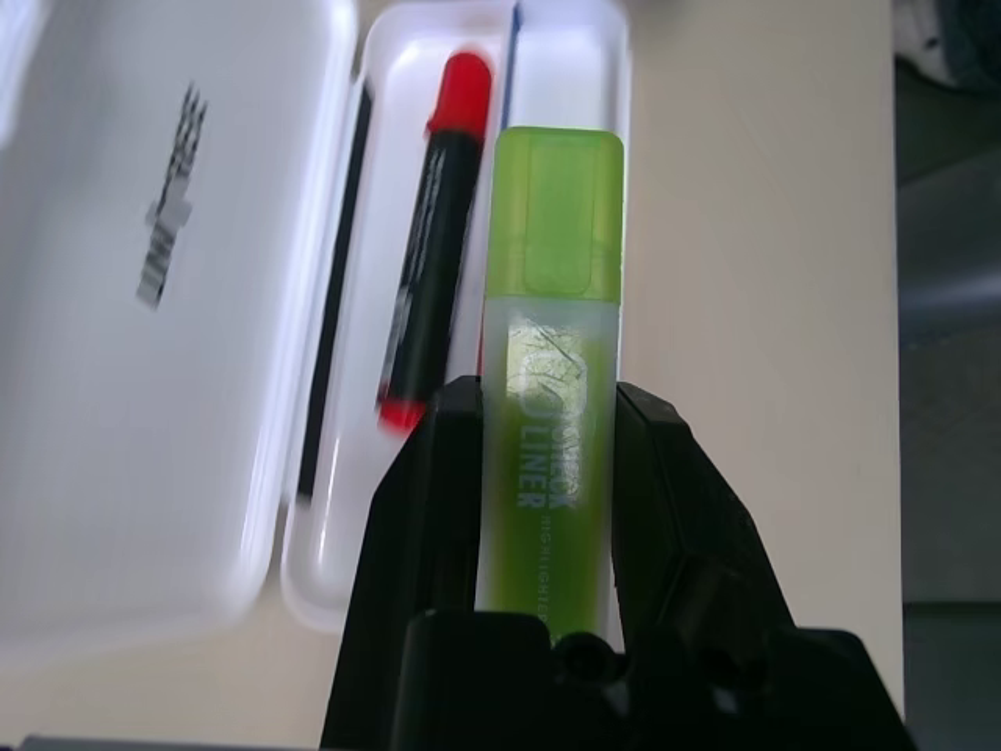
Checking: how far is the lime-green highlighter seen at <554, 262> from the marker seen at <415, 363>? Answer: Around 7.3 cm.
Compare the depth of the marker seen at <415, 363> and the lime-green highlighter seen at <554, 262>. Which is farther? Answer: The marker lies farther out.
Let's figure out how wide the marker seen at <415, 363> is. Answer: The marker seen at <415, 363>: about 1.6 cm.
